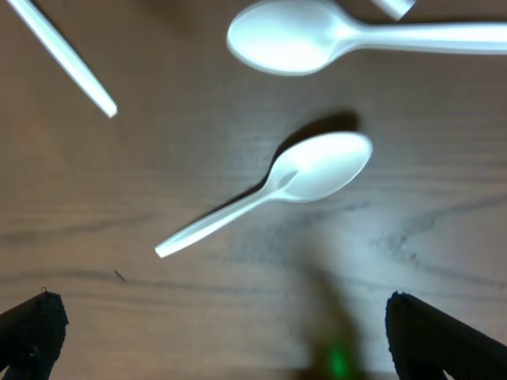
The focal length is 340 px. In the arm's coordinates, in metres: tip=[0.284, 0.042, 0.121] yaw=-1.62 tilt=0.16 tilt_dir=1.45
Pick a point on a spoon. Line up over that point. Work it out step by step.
Spoon: at (320, 164)
Spot straight below the gripper: (254, 154)
Gap right in the image ≈ 0.040 m
Gap up in the image ≈ -0.002 m
Image right, in the arm's axes = (cos(yaw), sin(yaw)) = (cos(-1.62), sin(-1.62)) = (-0.049, -0.999)
Image up, in the arm's axes = (-sin(yaw), cos(yaw)) = (0.999, -0.049)
Move = gap right · image right + gap up · image up = 0.040 · (-0.049, -0.999) + (-0.002) · (0.999, -0.049) = (-0.004, -0.040) m
New position = tip + move = (0.284, 0.042) + (-0.004, -0.040) = (0.280, 0.002) m
Length of the move = √((-0.004)² + (-0.040)²) = 0.040 m
Lined up to begin with (within 0.02 m)? 0.040 ≥ 0.02, so no
